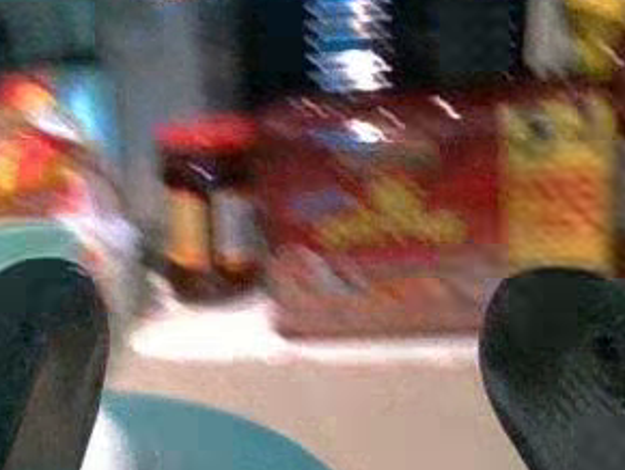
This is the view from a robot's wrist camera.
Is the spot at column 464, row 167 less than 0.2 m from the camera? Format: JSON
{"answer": false}

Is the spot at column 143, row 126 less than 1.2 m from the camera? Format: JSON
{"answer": true}

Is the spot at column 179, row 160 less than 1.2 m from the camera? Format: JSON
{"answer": true}

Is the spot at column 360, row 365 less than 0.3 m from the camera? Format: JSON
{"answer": false}

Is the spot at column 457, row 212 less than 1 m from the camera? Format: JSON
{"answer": true}

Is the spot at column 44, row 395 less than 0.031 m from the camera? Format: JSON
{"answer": false}

